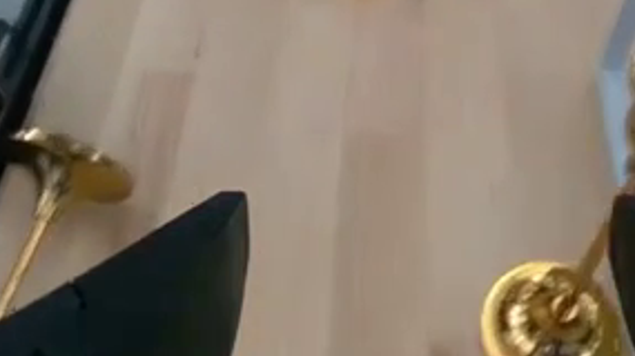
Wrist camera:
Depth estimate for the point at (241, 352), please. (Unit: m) 0.35
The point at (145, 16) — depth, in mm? 469
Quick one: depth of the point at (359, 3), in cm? 46
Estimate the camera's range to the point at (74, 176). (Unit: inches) 14
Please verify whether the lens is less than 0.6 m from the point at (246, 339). yep
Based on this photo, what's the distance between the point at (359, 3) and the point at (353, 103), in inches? 3
